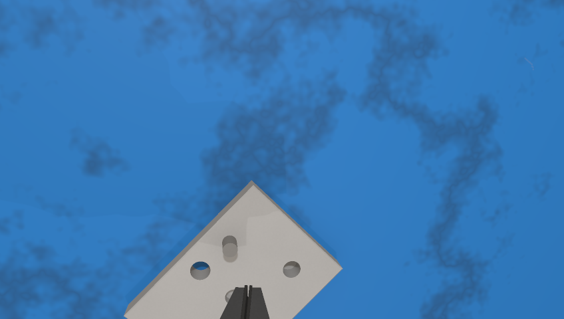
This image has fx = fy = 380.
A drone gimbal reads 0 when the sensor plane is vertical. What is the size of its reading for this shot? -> 76°
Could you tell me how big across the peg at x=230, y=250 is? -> 0.6 cm
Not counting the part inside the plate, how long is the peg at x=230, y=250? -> 0.8 cm
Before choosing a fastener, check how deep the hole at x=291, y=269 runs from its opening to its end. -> 0.8 cm
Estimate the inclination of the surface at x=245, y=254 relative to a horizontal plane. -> 0°
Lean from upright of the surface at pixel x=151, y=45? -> 90°
